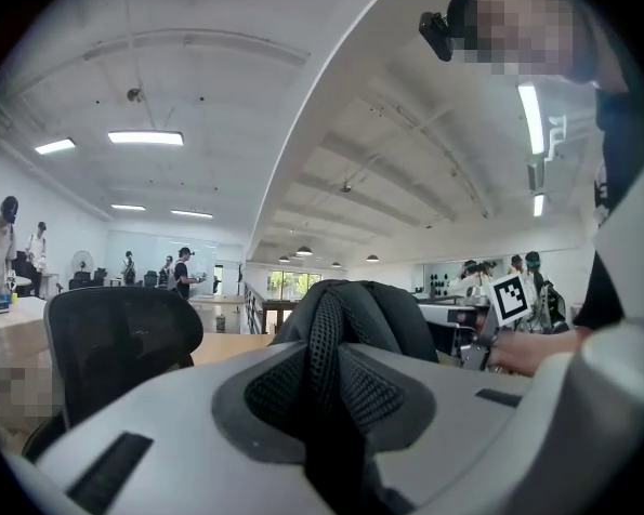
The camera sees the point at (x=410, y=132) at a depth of 192.0 centimetres.
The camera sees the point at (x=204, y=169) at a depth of 327.2 centimetres.
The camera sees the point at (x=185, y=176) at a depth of 341.3 centimetres.
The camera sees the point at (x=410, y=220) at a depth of 567.9 centimetres.
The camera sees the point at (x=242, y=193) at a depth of 455.7 centimetres.
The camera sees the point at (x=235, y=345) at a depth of 97.8 centimetres.
